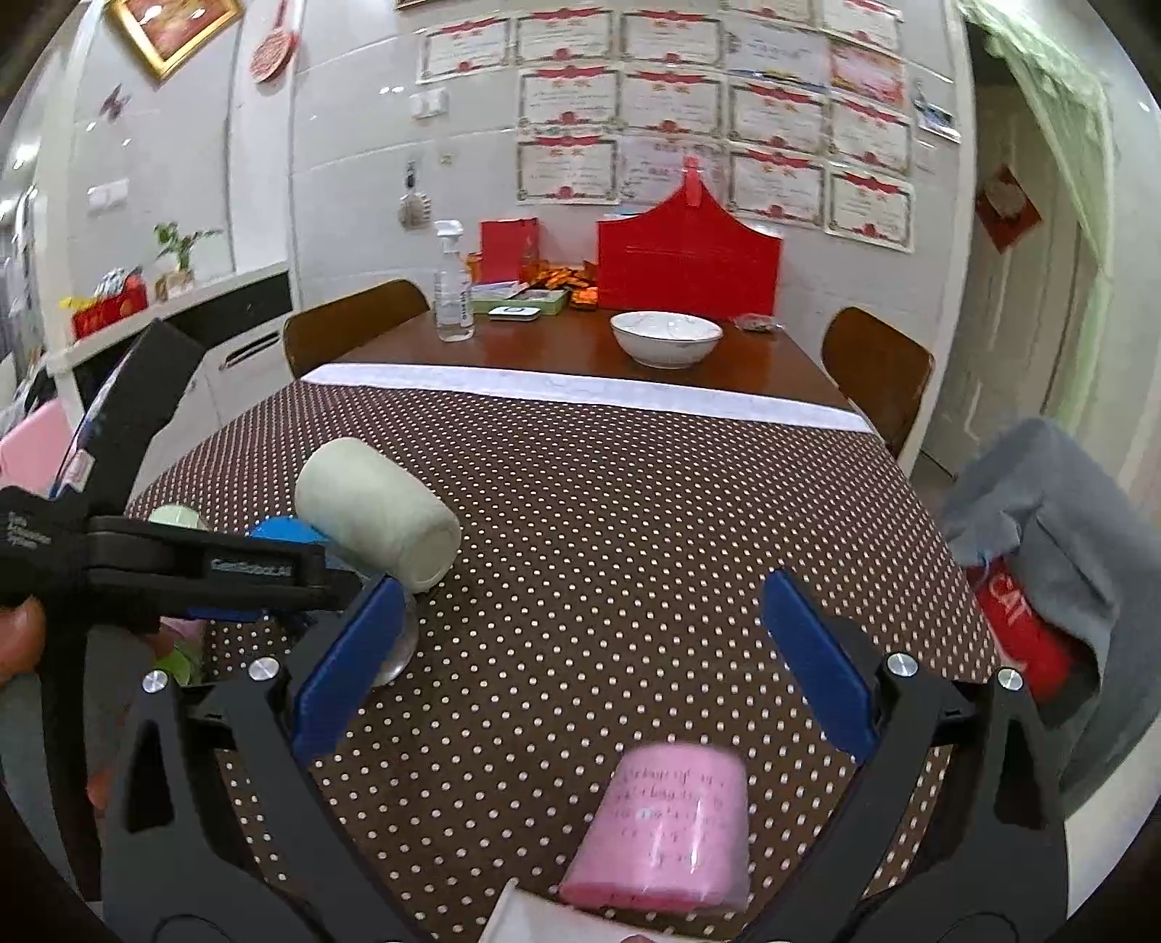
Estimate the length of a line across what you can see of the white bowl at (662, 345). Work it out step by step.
Actual size ≈ 14.4 cm
Edge pixels: (615, 337), (716, 343)
Apparent size = √((716 − 615)² + (343 − 337)²) = 101 px
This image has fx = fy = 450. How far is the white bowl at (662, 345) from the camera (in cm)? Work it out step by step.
Depth = focal length × actual size / apparent size = 450 × 14.4 / 101 = 64.2 cm
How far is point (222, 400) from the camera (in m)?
1.019
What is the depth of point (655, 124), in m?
0.889
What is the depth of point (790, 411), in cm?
51.4
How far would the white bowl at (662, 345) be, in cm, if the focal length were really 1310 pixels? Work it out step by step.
Depth = focal length × actual size / apparent size = 1310 × 14.4 / 101 = 186.8 cm
